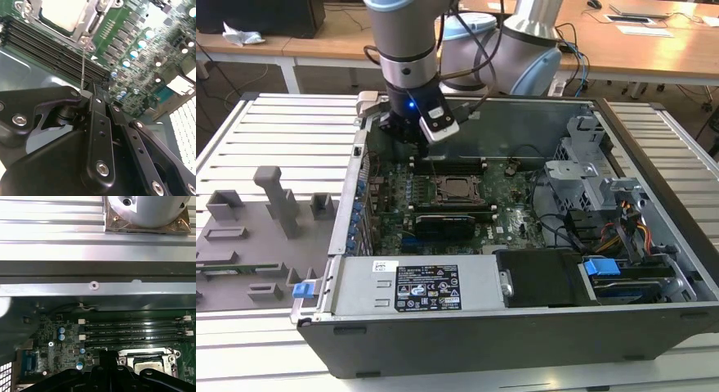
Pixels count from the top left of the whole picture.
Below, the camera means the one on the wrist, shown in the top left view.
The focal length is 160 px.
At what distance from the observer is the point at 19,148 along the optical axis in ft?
0.217

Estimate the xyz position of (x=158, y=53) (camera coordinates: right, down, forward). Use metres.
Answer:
(0.068, -0.051, 0.191)

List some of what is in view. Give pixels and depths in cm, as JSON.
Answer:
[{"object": "locking lever", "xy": [83, 67], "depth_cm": 20.8}, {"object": "cpu cover", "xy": [93, 22], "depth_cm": 17.3}]

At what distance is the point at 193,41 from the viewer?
168 mm

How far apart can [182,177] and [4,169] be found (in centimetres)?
8.2

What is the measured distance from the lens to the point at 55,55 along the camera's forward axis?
20.6cm

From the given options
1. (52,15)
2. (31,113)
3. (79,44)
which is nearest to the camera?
(31,113)

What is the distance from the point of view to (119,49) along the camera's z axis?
0.193m

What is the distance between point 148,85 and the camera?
0.219m

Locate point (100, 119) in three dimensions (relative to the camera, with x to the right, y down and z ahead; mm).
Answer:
(2, 13, 94)

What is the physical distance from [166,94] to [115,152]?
0.152 m

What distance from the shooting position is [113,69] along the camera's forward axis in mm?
210

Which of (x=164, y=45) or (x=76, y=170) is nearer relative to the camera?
(x=76, y=170)

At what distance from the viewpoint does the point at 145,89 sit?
224mm

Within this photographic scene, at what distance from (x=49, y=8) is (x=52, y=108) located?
121mm

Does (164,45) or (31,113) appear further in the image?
(164,45)

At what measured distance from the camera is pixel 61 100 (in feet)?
0.315

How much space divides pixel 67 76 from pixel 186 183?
0.594 ft
